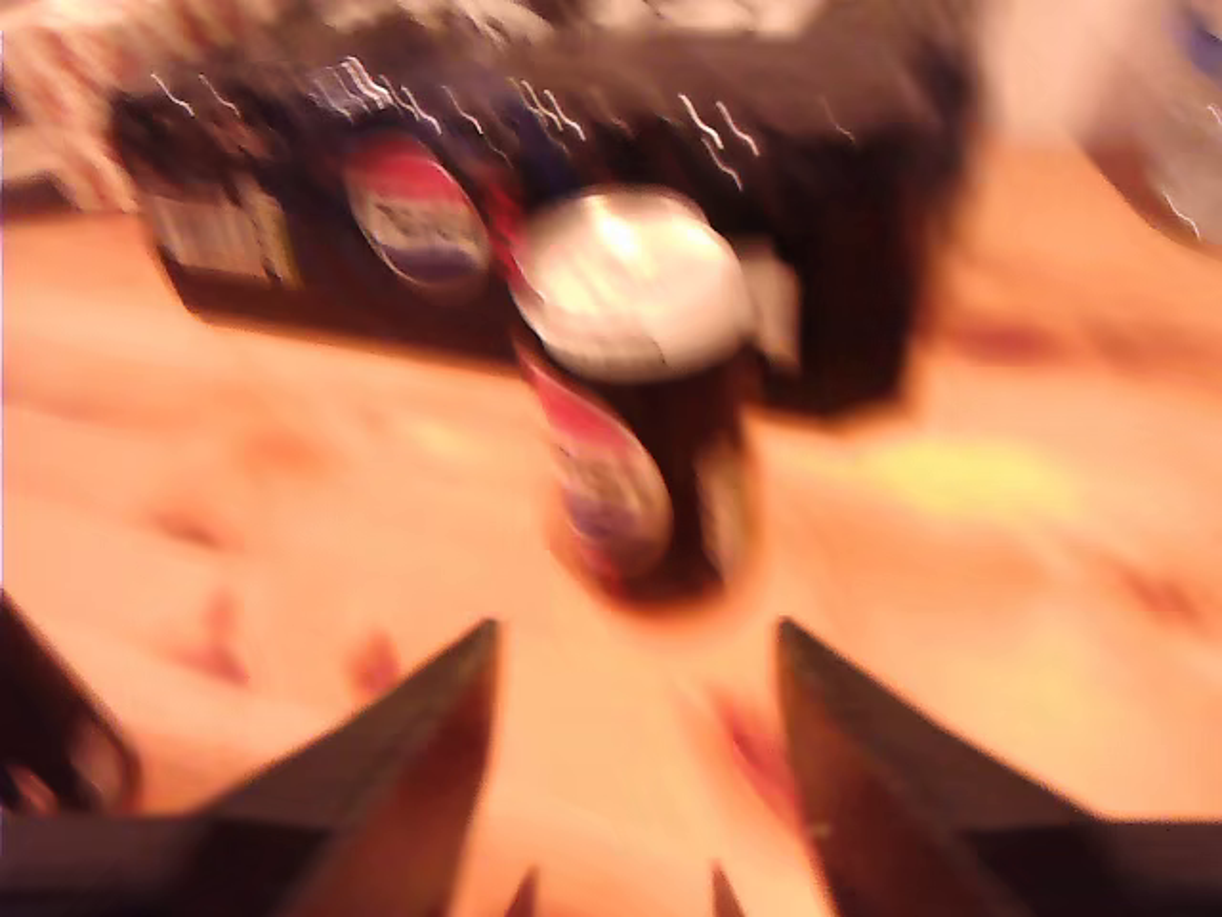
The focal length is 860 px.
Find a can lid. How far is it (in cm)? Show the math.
Position in the image: (631, 287)
Edge pixels: (516, 285), (745, 285)
Size in the image = 745 - 516 = 229 px
Actual size: about 6.4 cm
Depth = focal length * actual size / size in the image = 860 * 6.4 / 229 = 24.0 cm
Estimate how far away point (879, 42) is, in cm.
33.6
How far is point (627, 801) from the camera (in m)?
0.244
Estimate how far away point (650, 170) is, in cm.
31.4
